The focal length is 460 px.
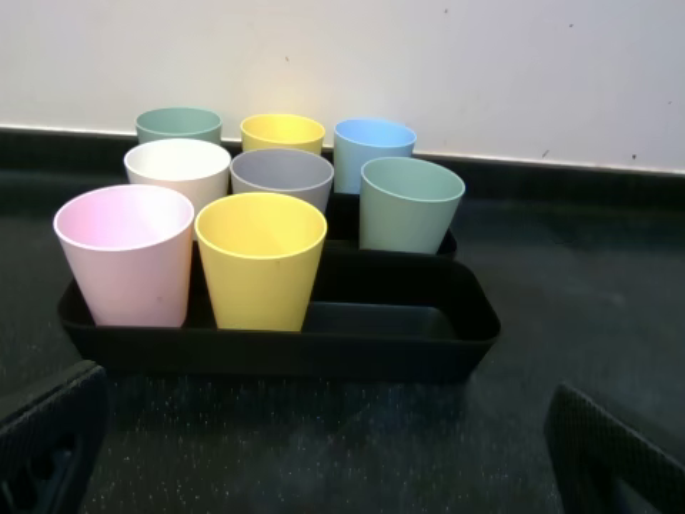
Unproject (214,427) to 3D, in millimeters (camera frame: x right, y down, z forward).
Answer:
(-70, 93, 247)

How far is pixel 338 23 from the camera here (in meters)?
0.418

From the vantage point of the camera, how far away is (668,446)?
66 millimetres

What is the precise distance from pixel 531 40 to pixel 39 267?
47.5 cm

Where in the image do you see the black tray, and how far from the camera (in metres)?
[286, 347], 0.263 metres

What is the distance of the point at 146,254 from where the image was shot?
0.233m

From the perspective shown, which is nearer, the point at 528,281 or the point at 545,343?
the point at 545,343

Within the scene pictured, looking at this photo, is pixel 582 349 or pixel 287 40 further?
pixel 287 40

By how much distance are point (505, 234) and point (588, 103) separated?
6.29 inches

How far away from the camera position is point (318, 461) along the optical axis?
0.240 metres

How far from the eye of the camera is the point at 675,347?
358 millimetres

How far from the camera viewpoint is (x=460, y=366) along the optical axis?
11.18 inches

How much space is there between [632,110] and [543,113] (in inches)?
3.70

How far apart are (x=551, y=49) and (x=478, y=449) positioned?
378mm

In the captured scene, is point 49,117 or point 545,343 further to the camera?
point 49,117

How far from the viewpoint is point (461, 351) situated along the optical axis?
0.898 feet

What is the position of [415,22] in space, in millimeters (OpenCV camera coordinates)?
(66, -213, 425)

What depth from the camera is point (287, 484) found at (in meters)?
0.227
